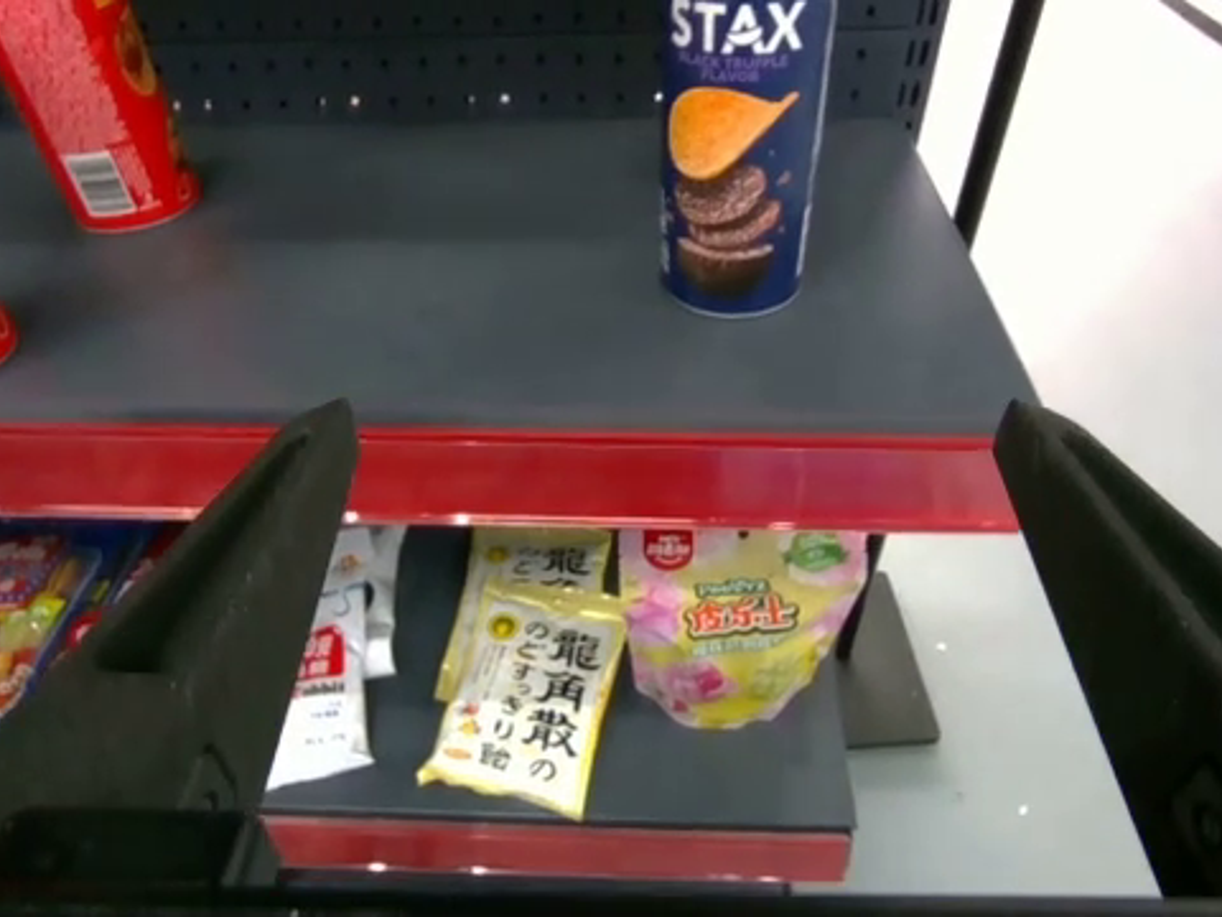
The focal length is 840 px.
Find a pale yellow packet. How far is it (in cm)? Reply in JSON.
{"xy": [518, 739], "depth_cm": 67.5}
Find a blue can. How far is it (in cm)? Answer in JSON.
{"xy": [749, 47], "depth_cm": 30.0}
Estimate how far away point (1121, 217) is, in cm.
219.4
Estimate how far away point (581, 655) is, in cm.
73.5
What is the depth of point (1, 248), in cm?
44.6
